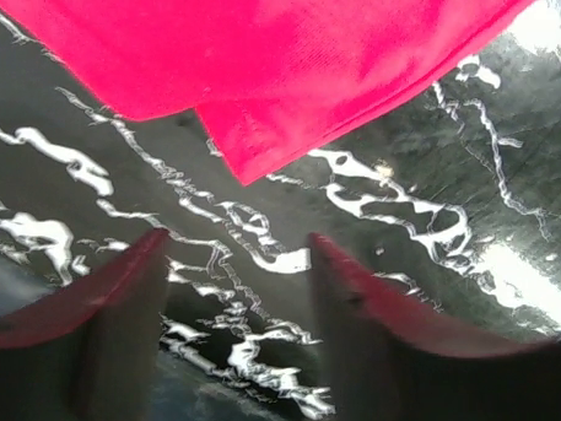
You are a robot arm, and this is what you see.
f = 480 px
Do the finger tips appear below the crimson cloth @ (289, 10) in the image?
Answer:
Yes.
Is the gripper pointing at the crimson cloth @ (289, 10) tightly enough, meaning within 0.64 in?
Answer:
No.
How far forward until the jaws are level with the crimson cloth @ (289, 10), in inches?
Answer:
Around 3.5 in.
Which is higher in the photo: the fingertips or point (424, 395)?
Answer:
The fingertips.
